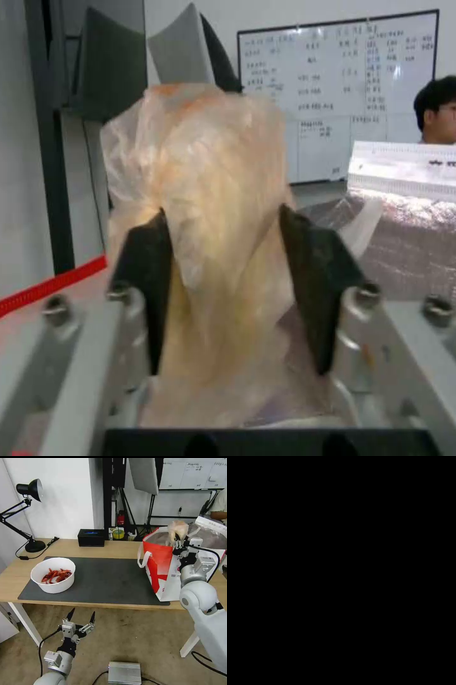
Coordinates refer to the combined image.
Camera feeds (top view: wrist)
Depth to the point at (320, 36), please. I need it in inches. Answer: 104 in
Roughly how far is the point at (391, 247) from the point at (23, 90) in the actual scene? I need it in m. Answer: 0.86 m
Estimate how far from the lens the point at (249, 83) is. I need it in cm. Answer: 265 cm
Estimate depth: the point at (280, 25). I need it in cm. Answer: 267 cm
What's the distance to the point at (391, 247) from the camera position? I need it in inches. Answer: 10 in
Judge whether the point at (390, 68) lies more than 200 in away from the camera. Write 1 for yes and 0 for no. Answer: 0
